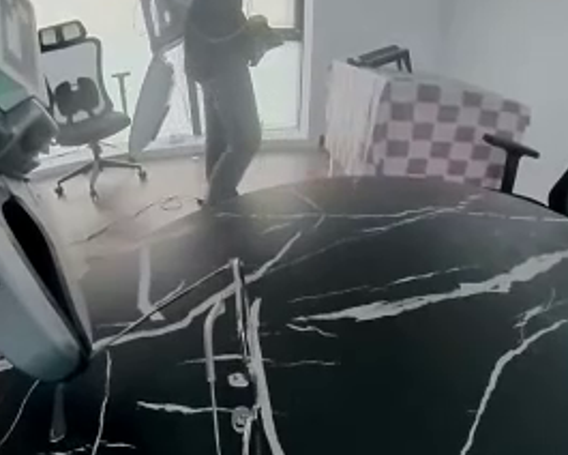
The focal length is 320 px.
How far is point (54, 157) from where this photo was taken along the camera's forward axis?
2.730 meters

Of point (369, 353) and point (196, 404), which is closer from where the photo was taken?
point (196, 404)

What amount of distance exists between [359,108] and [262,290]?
1.377 metres

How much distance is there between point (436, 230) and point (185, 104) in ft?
9.687

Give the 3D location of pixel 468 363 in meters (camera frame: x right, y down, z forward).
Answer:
(0.120, 0.079, 0.180)

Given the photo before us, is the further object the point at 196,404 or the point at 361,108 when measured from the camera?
the point at 361,108

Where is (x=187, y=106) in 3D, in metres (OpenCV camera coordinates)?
(-0.823, -1.105, 2.876)

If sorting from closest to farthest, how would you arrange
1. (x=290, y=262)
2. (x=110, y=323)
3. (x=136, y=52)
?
(x=110, y=323) < (x=290, y=262) < (x=136, y=52)

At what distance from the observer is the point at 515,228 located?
1.149ft

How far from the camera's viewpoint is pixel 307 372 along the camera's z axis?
0.563 ft

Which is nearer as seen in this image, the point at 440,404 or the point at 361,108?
the point at 440,404

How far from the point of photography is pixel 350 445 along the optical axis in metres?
0.133

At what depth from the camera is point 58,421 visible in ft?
0.429

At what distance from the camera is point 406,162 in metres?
1.308

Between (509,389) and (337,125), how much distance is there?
70.93 inches

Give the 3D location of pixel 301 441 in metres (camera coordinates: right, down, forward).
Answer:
(0.011, 0.102, 0.134)

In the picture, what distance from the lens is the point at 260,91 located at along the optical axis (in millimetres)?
2978

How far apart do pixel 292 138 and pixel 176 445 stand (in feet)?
10.035

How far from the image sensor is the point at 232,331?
198 mm

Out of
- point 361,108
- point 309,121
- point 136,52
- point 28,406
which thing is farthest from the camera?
point 309,121

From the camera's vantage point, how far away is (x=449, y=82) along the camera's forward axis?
132.3 centimetres

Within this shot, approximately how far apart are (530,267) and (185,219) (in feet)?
1.142

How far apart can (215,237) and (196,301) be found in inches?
3.56
